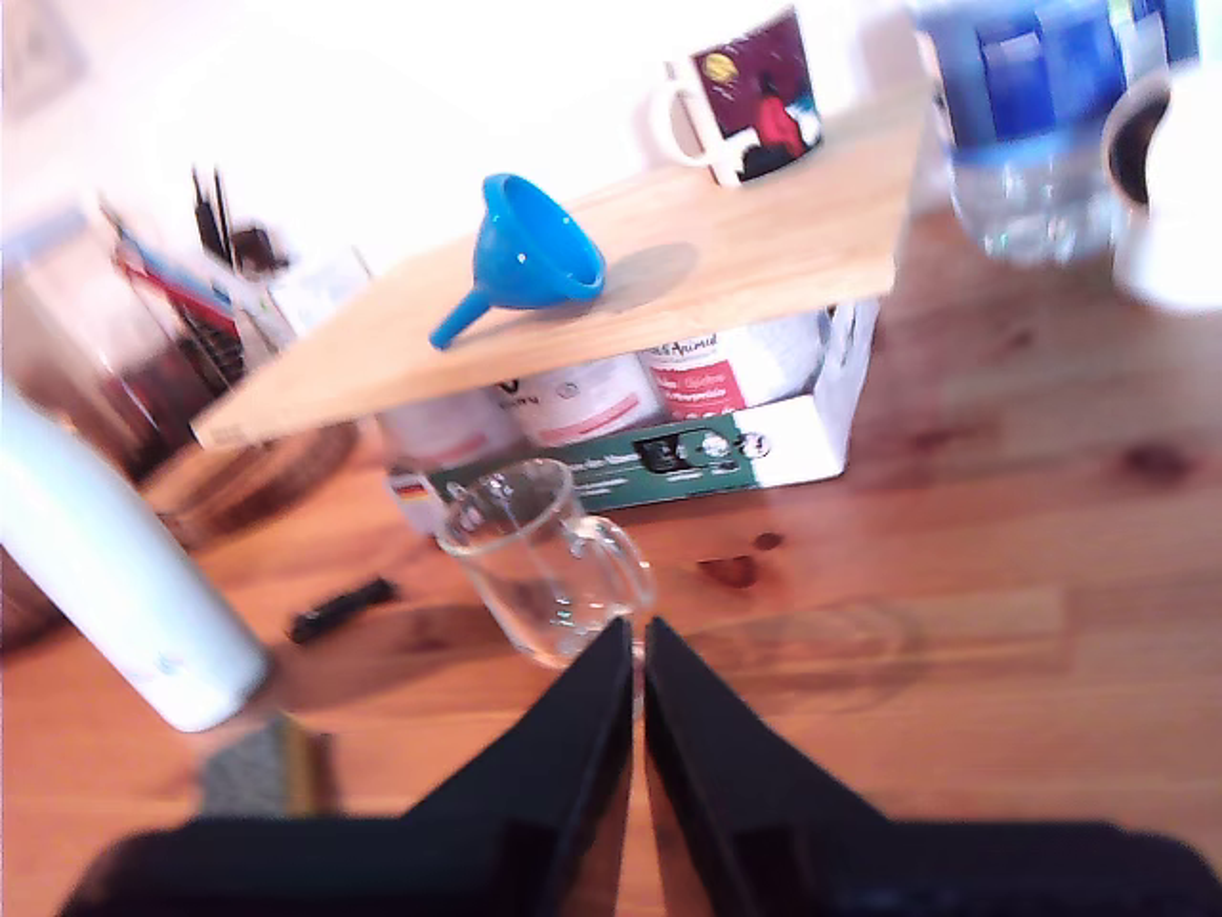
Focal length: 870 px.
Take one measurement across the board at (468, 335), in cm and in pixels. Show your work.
Actual size ~ 45.6 cm
Opposite edges: (196, 430), (909, 183)
Size in the image = sqrt((909 - 196)**2 + (430 - 183)**2) = 755 px
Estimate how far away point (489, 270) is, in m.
0.450
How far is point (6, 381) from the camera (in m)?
0.464
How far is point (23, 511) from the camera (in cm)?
46.5
